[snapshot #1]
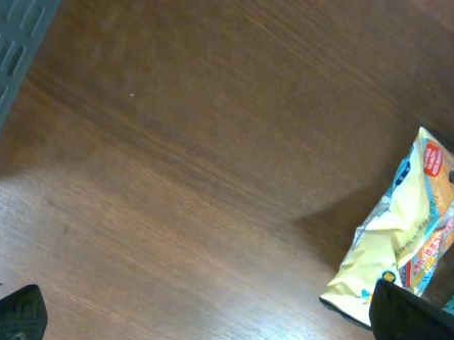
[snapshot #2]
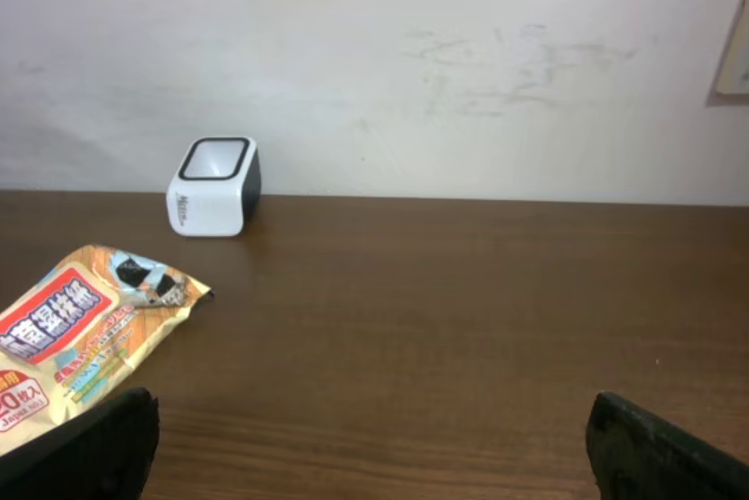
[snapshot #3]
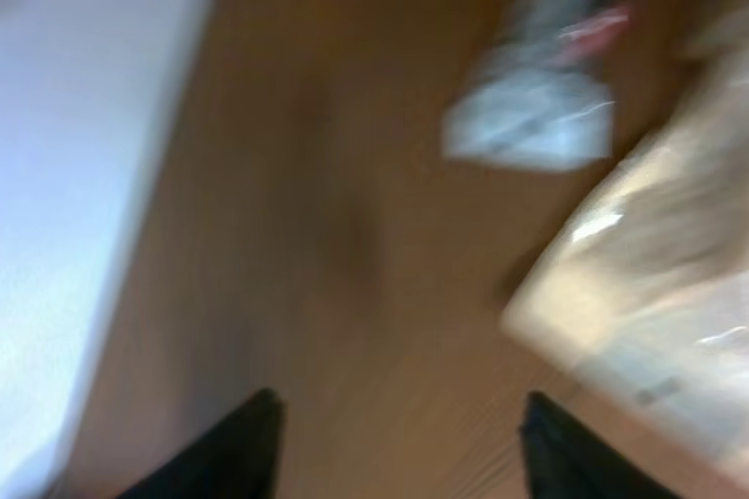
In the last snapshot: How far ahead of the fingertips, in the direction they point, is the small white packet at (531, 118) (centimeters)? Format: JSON {"answer_cm": 19.3}
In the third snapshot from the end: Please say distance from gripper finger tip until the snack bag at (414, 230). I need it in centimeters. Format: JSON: {"answer_cm": 29.9}
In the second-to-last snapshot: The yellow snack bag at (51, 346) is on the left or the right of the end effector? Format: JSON {"answer": "left"}
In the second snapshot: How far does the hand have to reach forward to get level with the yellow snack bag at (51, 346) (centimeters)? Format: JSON {"answer_cm": 18.3}
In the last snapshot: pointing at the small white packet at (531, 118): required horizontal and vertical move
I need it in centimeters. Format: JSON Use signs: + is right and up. {"right_cm": 7.4, "up_cm": 3.2}
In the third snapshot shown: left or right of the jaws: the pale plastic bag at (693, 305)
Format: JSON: {"answer": "right"}
